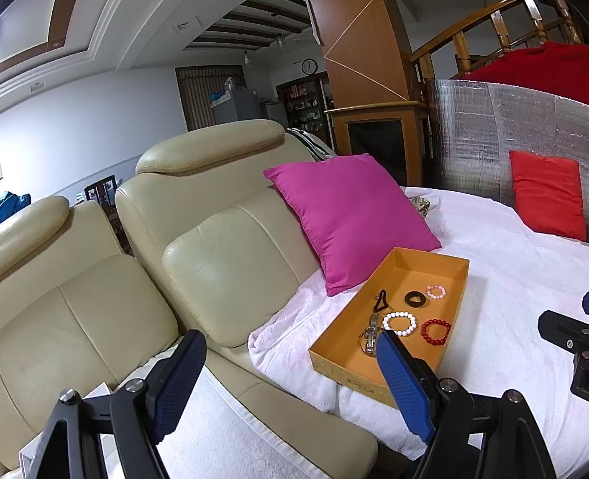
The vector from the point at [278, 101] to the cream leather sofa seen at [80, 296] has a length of five hundred forty-four centimetres.
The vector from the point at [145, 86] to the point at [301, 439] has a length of four hundred ninety-one centimetres.
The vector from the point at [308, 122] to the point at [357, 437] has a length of five hundred forty-five centimetres.
